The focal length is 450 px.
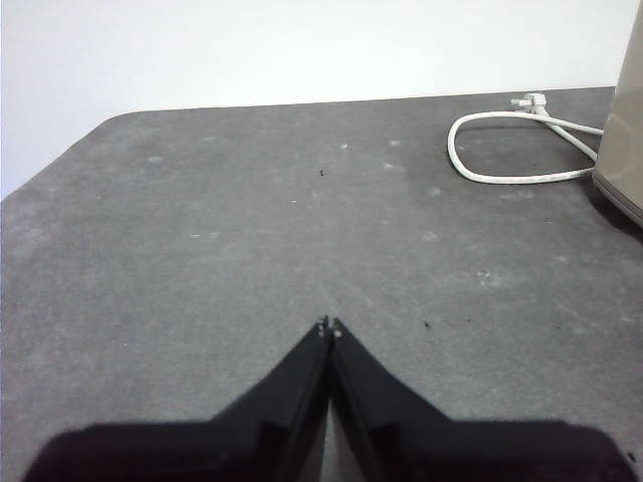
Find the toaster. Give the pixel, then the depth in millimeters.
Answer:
(625, 130), 374 millimeters

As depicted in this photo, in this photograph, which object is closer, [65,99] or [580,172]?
[580,172]

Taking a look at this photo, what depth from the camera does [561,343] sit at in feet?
0.938

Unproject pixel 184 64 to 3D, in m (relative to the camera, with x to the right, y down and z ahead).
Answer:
(-0.229, -0.281, 0.727)

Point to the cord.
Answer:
(514,180)

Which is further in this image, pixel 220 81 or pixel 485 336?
pixel 220 81

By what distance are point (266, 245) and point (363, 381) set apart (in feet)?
1.030

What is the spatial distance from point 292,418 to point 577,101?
2.481ft

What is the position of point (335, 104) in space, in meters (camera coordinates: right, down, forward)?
(0.010, -0.223, 0.743)

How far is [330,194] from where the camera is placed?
0.476 meters

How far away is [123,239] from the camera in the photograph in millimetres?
421

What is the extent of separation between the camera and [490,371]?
0.272 m

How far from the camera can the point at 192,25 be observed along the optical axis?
0.697m

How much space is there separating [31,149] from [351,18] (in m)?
0.582

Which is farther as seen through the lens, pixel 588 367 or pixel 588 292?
pixel 588 292

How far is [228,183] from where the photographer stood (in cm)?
51.2

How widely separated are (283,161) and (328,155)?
0.056 meters

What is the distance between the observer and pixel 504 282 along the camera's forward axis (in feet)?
1.111

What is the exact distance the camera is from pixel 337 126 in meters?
0.656
